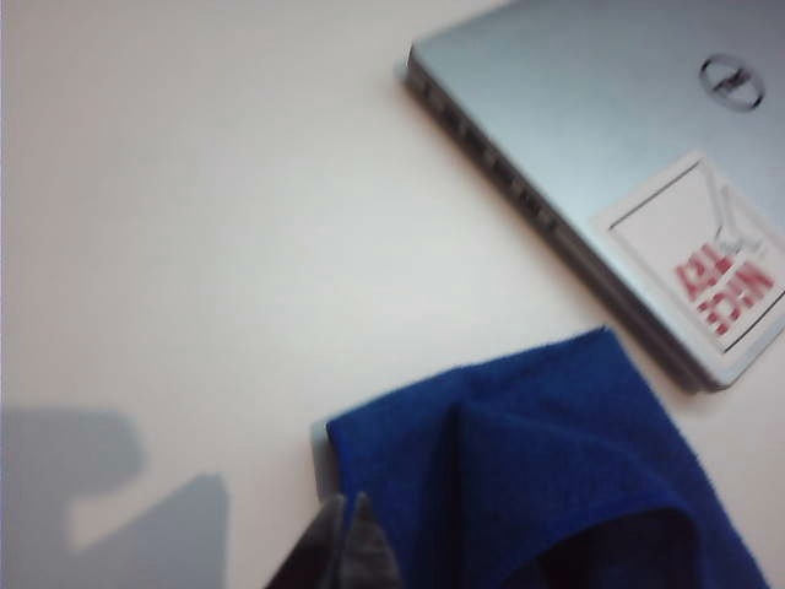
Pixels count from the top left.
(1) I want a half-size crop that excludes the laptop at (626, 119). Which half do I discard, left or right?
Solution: Right
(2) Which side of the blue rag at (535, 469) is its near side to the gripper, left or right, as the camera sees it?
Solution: Left
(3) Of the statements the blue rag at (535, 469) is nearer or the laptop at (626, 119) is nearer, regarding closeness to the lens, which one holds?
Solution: The blue rag is nearer
